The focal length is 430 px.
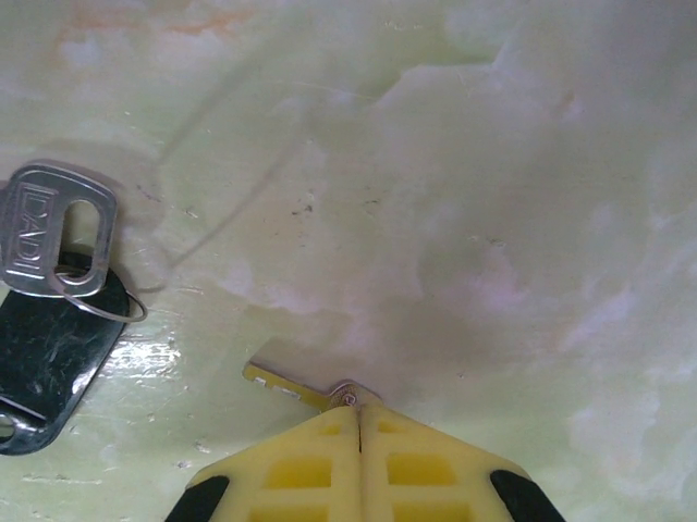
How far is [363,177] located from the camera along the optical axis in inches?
3.53

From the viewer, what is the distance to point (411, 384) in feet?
0.345

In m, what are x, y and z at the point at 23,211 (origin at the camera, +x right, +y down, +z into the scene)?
(-0.062, -0.009, 0.079)

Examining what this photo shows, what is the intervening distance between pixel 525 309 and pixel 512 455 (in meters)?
0.044

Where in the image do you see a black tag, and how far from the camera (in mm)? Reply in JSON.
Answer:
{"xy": [57, 351], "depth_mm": 86}

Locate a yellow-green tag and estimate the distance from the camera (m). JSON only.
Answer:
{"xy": [278, 383], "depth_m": 0.099}

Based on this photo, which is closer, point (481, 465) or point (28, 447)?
point (481, 465)

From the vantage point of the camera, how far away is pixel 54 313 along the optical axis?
8.4 centimetres

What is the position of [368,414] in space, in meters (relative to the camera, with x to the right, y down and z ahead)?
(0.003, 0.031, 0.085)

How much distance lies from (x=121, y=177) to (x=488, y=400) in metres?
0.101

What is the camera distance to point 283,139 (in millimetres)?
85

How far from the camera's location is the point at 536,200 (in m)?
0.097

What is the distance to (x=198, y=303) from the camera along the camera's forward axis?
3.60 inches

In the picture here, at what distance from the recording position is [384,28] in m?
0.083

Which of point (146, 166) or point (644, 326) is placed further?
point (644, 326)

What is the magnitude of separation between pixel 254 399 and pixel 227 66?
7.2 centimetres

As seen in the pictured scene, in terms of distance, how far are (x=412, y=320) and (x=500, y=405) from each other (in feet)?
0.119

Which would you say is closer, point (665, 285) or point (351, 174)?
point (351, 174)

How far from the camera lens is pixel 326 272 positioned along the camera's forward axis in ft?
0.309
